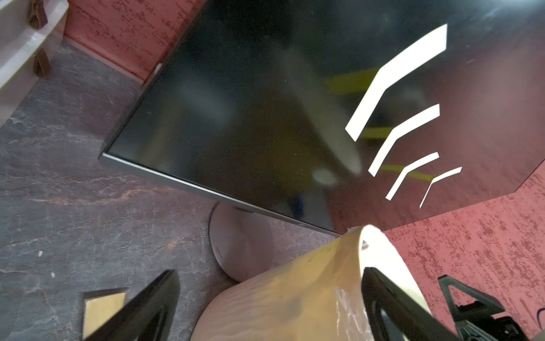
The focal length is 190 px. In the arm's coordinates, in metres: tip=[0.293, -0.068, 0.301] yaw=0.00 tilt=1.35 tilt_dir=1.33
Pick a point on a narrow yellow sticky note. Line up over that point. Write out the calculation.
Narrow yellow sticky note: pixel (103, 307)
Spot straight below the gripper: (103, 334)
Gap right in the image: about -0.015 m
Gap up in the image: about 0.023 m
Image right, in the arm's axes = (cos(yaw), sin(yaw)) = (cos(0.00), sin(0.00)) = (1.000, 0.000)
Image up, in the arm's axes = (-sin(yaw), cos(yaw)) = (0.000, 1.000)
Move = gap right * image right + gap up * image up = -0.015 * (1.000, 0.000) + 0.023 * (0.000, 1.000) = (-0.015, 0.023) m
New position = tip + move = (0.293, -0.068) + (-0.015, 0.023) = (0.278, -0.045) m
Distance to move = sqrt((-0.015)^2 + 0.023^2) = 0.027 m
Already lined up (within 0.02 m)? 0.027 >= 0.02, so no
